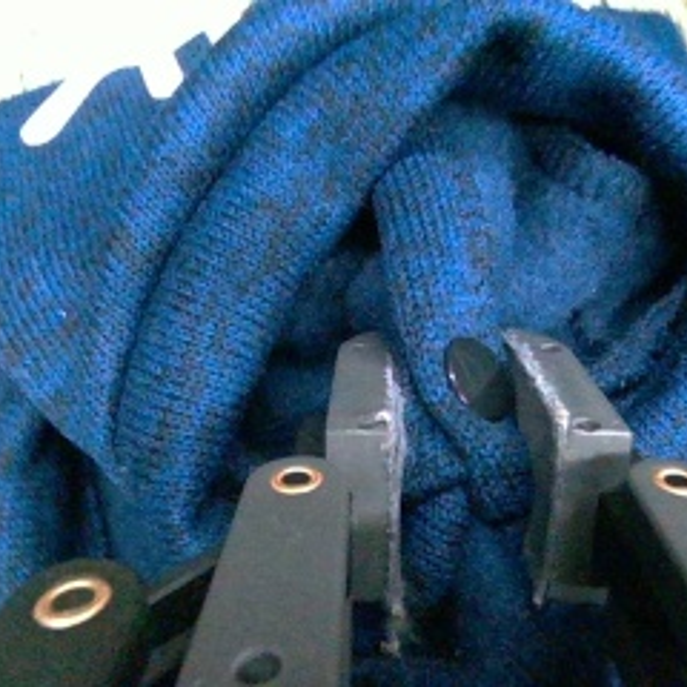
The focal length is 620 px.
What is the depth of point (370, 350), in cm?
9.7
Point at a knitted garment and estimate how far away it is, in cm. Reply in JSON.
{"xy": [430, 173], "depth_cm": 9.4}
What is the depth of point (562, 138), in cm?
10.7
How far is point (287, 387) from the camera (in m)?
0.11
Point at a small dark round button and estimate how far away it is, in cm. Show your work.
Position in the image: (476, 373)
Edge pixels: (448, 347), (511, 409)
Size in pixels = √((511 − 448)² + (409 − 347)²) = 88 px
Real size ≈ 1.3 cm
Depth = focal length × real size / size in pixels = 620 × 1.3 / 88 = 9.2 cm
